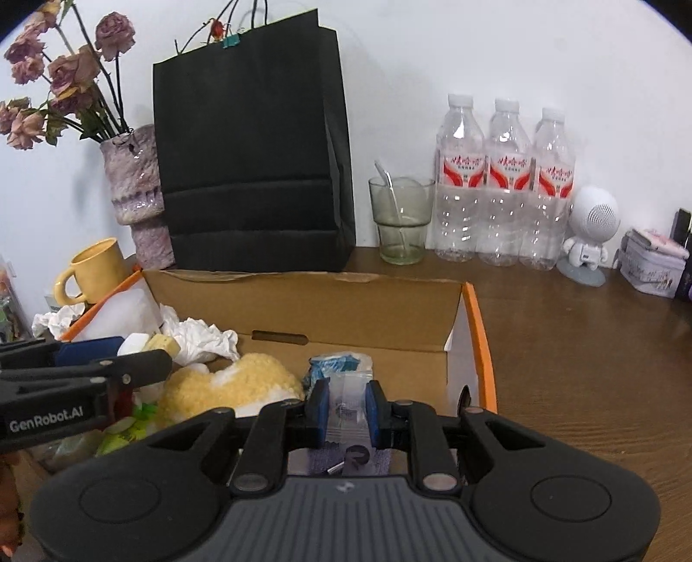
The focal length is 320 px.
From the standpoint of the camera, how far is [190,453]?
0.061 metres

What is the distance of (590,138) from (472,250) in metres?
0.263

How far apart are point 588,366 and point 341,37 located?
0.496 metres

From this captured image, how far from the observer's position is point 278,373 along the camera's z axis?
0.183 metres

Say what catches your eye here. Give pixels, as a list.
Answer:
- small clear plastic packet (346,407)
- blue wrapper (333,365)
- tin (653,268)

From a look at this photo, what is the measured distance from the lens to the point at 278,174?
0.341 meters

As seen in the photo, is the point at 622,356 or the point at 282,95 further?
the point at 282,95

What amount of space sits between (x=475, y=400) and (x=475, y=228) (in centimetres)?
30.3

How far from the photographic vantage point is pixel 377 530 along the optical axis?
0.141 feet

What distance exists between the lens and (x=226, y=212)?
38.0 cm

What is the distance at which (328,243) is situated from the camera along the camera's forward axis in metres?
0.377

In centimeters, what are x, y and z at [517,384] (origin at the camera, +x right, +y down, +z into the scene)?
(14.0, 6.2, 23.7)

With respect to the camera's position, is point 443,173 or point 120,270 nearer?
point 443,173

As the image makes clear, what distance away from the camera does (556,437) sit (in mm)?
188

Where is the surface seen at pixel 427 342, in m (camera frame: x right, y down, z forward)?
(0.066, 0.027, 0.270)

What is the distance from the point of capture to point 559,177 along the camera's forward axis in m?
0.319

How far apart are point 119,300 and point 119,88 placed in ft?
1.092

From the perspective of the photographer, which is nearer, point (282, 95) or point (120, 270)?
point (282, 95)
